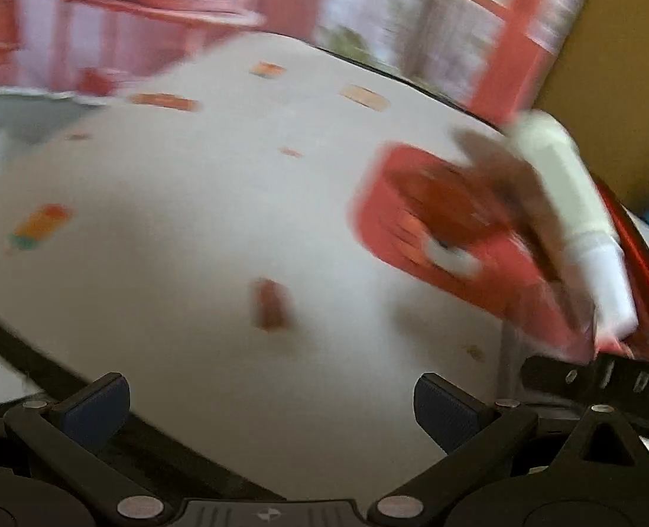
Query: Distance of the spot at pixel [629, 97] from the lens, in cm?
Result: 52.9 cm or so.
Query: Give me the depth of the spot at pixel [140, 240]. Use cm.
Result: 26.9 cm or so.
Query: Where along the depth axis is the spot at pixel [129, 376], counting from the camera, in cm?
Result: Maybe 21.1 cm.
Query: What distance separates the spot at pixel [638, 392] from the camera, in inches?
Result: That's 5.1 in.
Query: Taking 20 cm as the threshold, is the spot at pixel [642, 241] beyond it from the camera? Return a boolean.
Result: true
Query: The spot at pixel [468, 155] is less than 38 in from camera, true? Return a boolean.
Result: true
